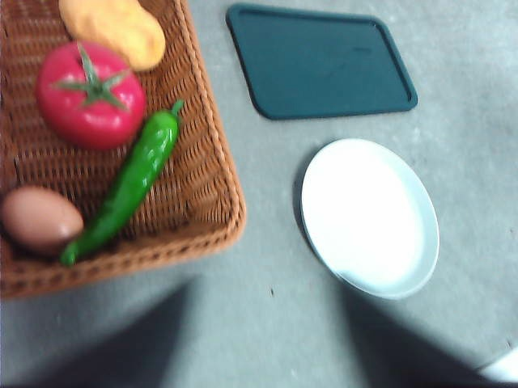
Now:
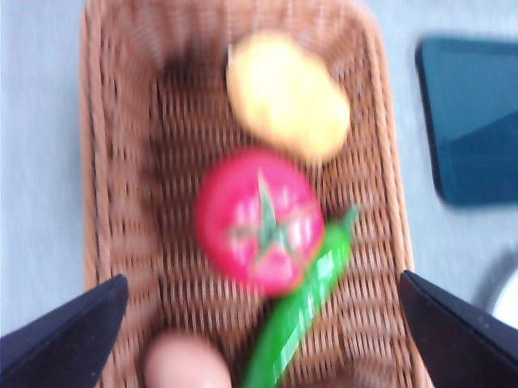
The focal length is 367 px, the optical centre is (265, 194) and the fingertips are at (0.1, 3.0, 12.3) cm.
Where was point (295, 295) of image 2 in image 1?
[135, 157]
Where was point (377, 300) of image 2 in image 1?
[201, 156]
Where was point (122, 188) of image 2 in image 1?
out of view
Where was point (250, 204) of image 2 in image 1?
[77, 69]
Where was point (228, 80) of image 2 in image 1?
[61, 6]
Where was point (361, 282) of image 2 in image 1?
[190, 150]
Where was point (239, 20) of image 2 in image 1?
out of view
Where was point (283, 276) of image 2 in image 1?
[113, 122]
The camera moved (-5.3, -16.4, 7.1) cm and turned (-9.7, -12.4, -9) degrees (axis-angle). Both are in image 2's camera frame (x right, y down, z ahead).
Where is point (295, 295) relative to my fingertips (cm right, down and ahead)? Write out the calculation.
Match in image 1: (135, 157)
Lens distortion: small
With the camera's turn undone = (135, 157) rotated by (9.7, 12.4, 9) degrees = (228, 82)
Disparity in y = 82 − 295 = -213 px
Pixels from centre = 82 − 194 = -112 px
Depth = (focal length × move down − pixels from centre × move ahead) ÷ disparity = (367 × (-16.4) − (-112) × 7.1) ÷ (-213) = (-6018.8 − (-795.2)) ÷ (-213) = -5223.6 ÷ (-213) = 24.5 cm
Right of the camera = (x − centre x) × depth ÷ focal length = (295 − 265) × 24.5 ÷ 367 = 2.0 cm
Down from the camera = (y − centre y) × depth ÷ focal length = (295 − 194) × 24.5 ÷ 367 = 6.7 cm
From the fingertips = (right, down, depth) − fingertips = (2.0, 6.7, 24.5) − (0.1, 3.0, 12.3) = (1.9, 3.7, 12.2) cm
Would the fingertips close on that exact spot? no
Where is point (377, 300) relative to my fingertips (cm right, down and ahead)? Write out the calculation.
Match in image 1: (201, 156)
Lens distortion: small
With the camera's turn undone = (201, 156) rotated by (9.7, 12.4, 9) degrees = (292, 89)
Disparity in y = 89 − 300 = -211 px
Pixels from centre = 89 − 194 = -105 px
Depth = (focal length × move down − pixels from centre × move ahead) ÷ disparity = (367 × (-16.4) − (-105) × 7.1) ÷ (-211) = (-6018.8 − (-745.5)) ÷ (-211) = -5273.3 ÷ (-211) = 25.0 cm
Right of the camera = (x − centre x) × depth ÷ focal length = (377 − 265) × 25.0 ÷ 367 = 7.6 cm
Down from the camera = (y − centre y) × depth ÷ focal length = (300 − 194) × 25.0 ÷ 367 = 7.2 cm
From the fingertips = (right, down, depth) − fingertips = (7.6, 7.2, 25.0) − (0.1, 3.0, 12.3) = (7.5, 4.2, 12.7) cm
Would the fingertips close on that exact spot? no
